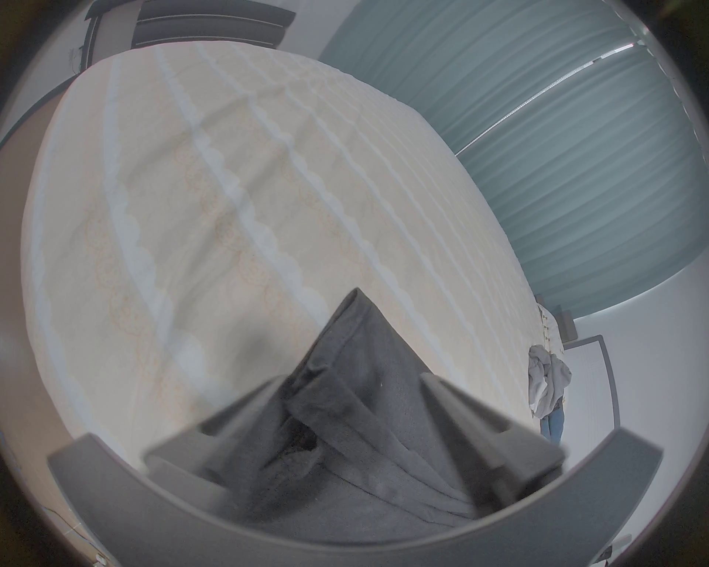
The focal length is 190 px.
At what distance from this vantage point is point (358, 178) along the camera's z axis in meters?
0.204

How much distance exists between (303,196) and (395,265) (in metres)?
0.108

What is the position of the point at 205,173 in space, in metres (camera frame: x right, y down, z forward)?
(-0.105, -0.078, 0.103)

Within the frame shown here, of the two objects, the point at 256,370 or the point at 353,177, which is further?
the point at 353,177

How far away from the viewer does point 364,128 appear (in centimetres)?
27.6

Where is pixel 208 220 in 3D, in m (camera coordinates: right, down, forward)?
(-0.091, -0.040, 0.100)

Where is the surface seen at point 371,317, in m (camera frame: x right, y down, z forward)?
(0.013, 0.025, 0.141)

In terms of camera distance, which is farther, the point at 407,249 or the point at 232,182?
the point at 407,249

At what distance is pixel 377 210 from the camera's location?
20.4 cm

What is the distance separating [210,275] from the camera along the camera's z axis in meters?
0.094

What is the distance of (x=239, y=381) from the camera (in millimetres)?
86

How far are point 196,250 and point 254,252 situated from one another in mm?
36

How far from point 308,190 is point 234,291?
0.106m

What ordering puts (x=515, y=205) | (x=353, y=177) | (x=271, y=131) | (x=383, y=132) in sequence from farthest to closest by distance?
(x=515, y=205), (x=383, y=132), (x=353, y=177), (x=271, y=131)

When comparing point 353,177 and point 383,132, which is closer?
point 353,177

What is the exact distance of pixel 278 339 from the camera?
0.106 m

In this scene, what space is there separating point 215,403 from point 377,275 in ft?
0.486

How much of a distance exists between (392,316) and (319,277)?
7.3 cm

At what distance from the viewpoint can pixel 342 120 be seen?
24.0 centimetres

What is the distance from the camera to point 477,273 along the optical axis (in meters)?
0.330

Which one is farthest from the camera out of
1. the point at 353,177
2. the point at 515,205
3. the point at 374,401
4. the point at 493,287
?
the point at 515,205

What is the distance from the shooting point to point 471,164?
1110mm

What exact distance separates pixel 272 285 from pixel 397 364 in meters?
0.104
